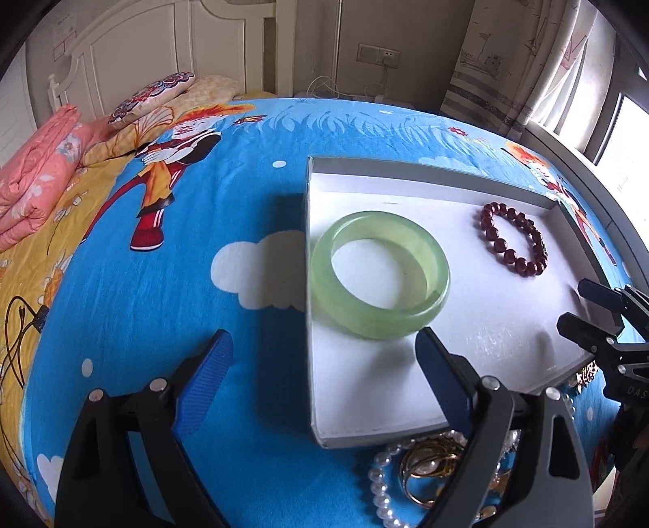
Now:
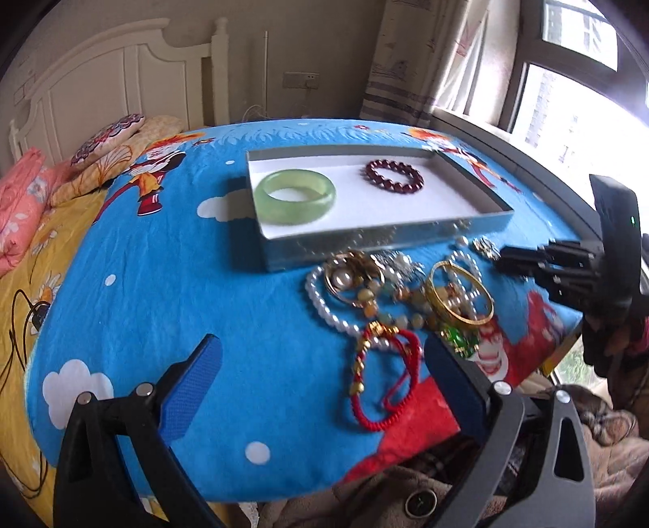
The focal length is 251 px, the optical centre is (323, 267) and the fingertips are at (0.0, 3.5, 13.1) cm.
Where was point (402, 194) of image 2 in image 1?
[523, 276]
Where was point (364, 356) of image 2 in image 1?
out of view
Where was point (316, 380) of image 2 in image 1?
out of view
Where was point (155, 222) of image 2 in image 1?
[149, 273]
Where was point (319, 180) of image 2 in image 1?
[425, 246]
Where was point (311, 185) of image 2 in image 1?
[408, 244]
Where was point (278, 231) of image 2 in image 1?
[342, 357]
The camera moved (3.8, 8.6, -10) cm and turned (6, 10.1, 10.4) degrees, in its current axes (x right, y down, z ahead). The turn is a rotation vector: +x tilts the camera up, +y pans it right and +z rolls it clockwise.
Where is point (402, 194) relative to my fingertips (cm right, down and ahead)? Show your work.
In image 1: (523, 276)
Lens distortion: large, but it has little effect on this depth
With the camera's turn undone = (523, 276) rotated by (-6, -10.1, -10.4) degrees = (460, 271)
Disparity in y = 271 - 194 = 77 px
Pixels from centre = 271 - 267 = 4 px
Depth = (focal length · move down - pixels from centre · move ahead) / disparity = (251 · 8.6 - 4 · (-10)) / 77 = (2158.6 - (-40)) / 77 = 2198.6 / 77 = 28.6 cm
Right of the camera ≈ 9.7 cm
Down from the camera ≈ -8.9 cm
From the fingertips = (right, down, depth) - fingertips = (9.7, -8.9, 28.6) - (0.0, 3.5, 13.1) = (9.7, -12.4, 15.5) cm
Would closing now pinch that exact spot? no
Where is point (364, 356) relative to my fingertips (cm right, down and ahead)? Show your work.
In image 1: out of view, so can't triangulate
Depth by eye ≈ 13.6 cm
Right of the camera ≈ 2.4 cm
Down from the camera ≈ 5.1 cm
From the fingertips = (right, down, depth) - fingertips = (2.4, 5.1, 13.6) - (0.0, 3.5, 13.1) = (2.4, 1.6, 0.5) cm
Would closing now pinch that exact spot? maybe
